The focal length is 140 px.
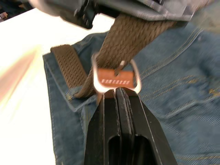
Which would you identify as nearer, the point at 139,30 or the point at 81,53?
the point at 139,30

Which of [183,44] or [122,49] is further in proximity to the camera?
[183,44]

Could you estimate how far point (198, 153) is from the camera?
0.423 feet

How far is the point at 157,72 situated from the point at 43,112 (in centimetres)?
19.0

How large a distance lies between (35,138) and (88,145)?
0.175m

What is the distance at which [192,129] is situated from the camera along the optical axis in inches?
5.67

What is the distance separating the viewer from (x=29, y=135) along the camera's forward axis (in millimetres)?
198

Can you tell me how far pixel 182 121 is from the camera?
152 millimetres

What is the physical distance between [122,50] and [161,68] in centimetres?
12.8

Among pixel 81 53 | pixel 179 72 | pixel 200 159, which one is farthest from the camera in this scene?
pixel 81 53

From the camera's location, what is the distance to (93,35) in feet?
0.959

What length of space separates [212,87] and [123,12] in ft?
0.526

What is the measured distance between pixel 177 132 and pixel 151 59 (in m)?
0.119

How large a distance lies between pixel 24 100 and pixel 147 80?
224 mm

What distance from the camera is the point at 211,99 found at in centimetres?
16.2

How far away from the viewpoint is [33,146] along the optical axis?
18.4 centimetres

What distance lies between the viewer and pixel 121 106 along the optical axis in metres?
0.069

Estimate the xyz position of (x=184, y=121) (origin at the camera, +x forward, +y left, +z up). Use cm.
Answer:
(15.2, -8.5, -4.5)

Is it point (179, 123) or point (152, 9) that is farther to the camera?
point (179, 123)

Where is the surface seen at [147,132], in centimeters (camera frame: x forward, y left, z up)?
(5.7, -1.6, -2.2)

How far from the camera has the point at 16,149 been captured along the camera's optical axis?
0.621ft

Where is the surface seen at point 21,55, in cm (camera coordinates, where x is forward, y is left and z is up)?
(35.4, 23.1, 6.7)

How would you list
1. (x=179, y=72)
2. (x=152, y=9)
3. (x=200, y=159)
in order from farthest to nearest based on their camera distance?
(x=179, y=72), (x=200, y=159), (x=152, y=9)
